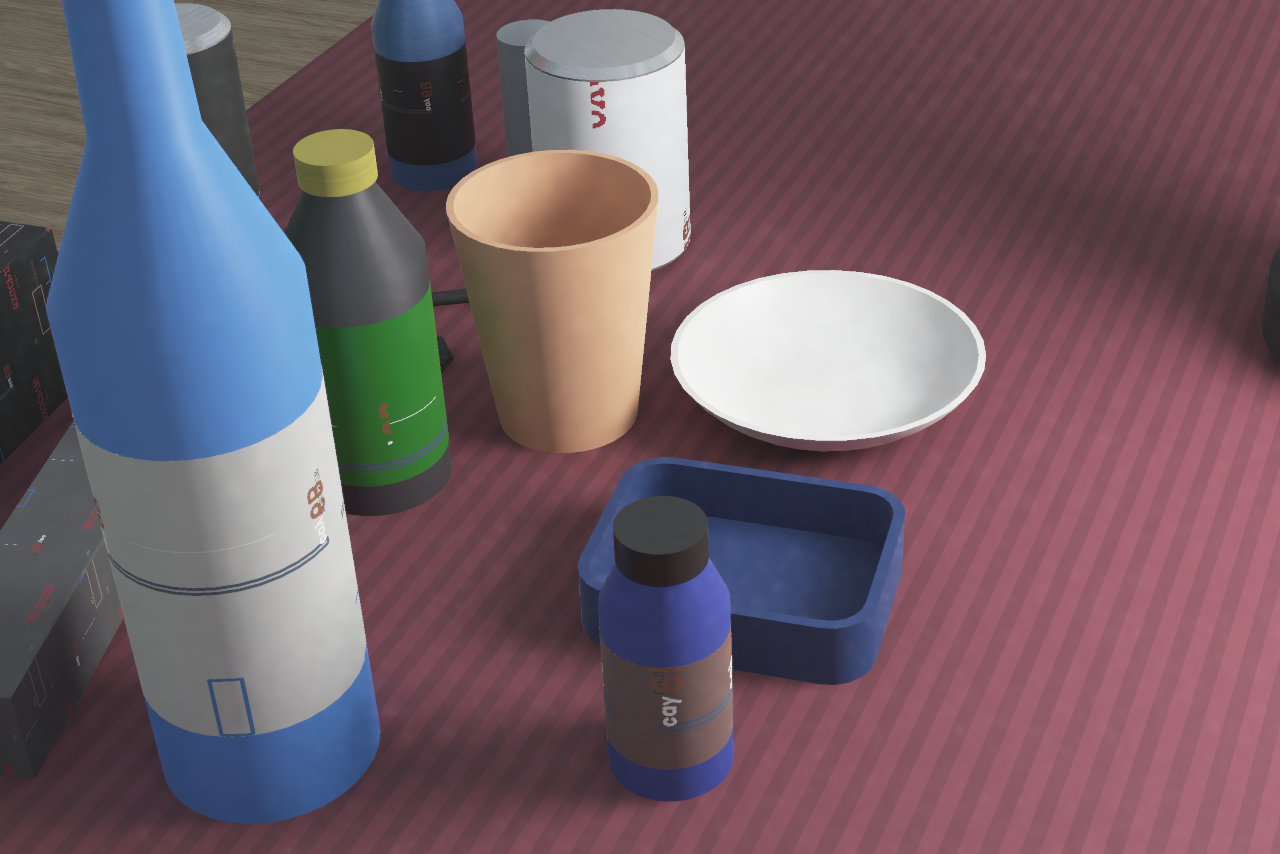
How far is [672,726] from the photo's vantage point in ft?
2.07

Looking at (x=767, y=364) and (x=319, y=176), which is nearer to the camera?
(x=319, y=176)

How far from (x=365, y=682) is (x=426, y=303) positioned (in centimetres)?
16.6

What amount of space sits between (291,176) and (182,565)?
483mm

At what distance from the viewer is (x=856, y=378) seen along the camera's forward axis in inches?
33.39

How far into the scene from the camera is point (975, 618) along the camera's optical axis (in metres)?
0.72

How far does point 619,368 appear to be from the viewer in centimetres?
80.0

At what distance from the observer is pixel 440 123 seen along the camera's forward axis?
0.99m

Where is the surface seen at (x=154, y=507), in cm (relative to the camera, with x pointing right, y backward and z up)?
(-14.4, -57.6, -2.4)

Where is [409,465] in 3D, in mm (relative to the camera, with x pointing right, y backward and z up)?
(-92, -780, -15)

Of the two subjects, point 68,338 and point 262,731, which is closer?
point 68,338

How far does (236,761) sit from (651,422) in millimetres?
266

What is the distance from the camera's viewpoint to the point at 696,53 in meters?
1.14

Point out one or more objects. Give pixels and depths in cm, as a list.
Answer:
- cup (559, 297): 76.3 cm
- tray (777, 562): 74.8 cm

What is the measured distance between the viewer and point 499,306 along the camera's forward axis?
2.541 ft

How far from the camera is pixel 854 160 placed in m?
1.02

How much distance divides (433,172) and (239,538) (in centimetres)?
45.6

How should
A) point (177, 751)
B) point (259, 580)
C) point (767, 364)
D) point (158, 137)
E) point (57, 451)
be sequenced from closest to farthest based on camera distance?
point (158, 137), point (259, 580), point (177, 751), point (57, 451), point (767, 364)
